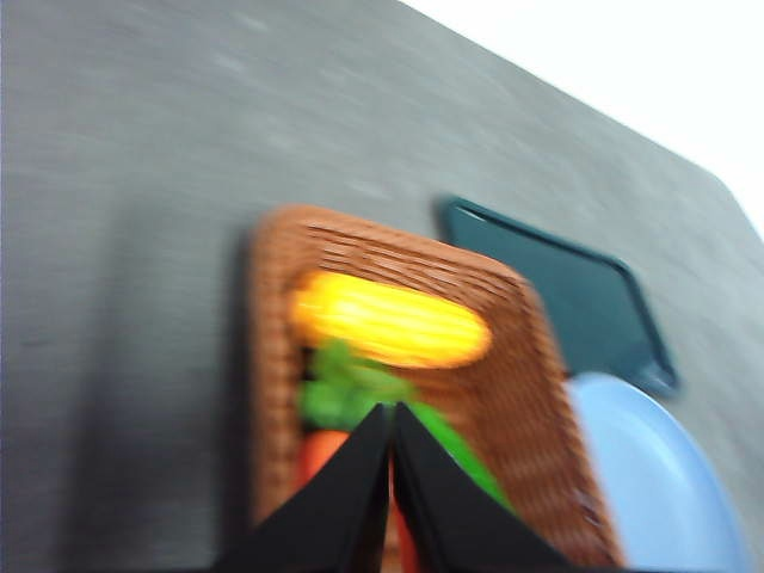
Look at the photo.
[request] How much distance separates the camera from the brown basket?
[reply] 34.5 centimeters
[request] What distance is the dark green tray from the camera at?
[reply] 53.5 centimeters
